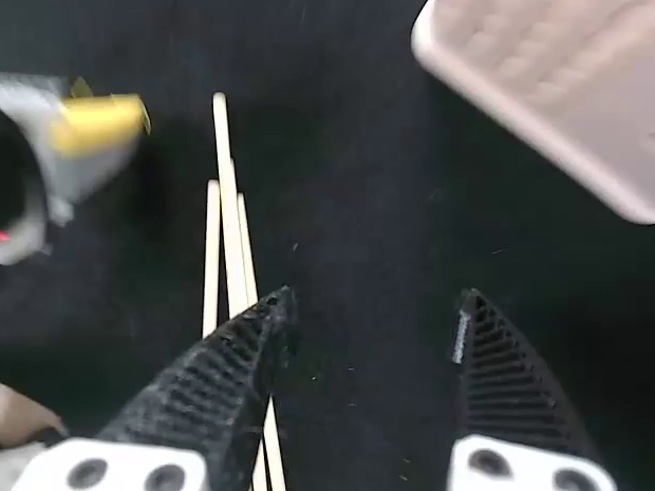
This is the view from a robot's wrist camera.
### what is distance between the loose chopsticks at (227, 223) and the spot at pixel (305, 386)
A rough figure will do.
About 79mm.

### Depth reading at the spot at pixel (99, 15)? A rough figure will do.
About 204mm.

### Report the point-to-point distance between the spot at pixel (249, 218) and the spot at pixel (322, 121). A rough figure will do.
About 52mm.

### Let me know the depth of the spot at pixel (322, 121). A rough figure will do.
About 204mm.

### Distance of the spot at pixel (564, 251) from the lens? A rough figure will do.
About 205mm.

